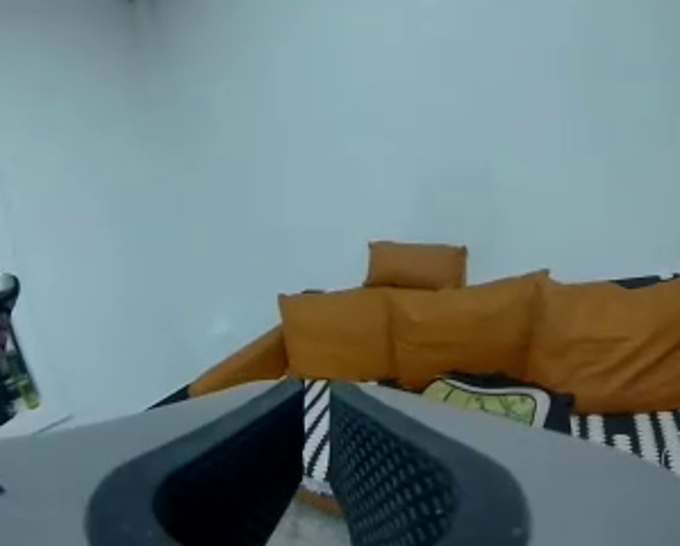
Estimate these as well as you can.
farther from camera: point (110, 249) or the point at (487, 399)? Point (110, 249)
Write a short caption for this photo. A gripper's view of a seating area with orange-brown cushions against a pale wall.
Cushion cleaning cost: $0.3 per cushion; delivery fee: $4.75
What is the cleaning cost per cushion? The cleaning cost is $0.3 per cushion.
How far away does point (46, 337) sit from the point where this was shot (meters)? Roughly 1.19 metres
From where this photo was taken, how far away is point (214, 321) (meters)? Roughly 1.71 metres
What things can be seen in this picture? There are gripper fingers, orange-brown cushions, a black-and-white patterned fabric, a green item with a pale and black border, a plain pale wall, and some dark objects at the left edge.
Quick one: depth of point (387, 199) (meters)? Roughly 1.11 metres
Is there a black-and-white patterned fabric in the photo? Yes, a black-and-white patterned fabric is visible beneath the cushions.
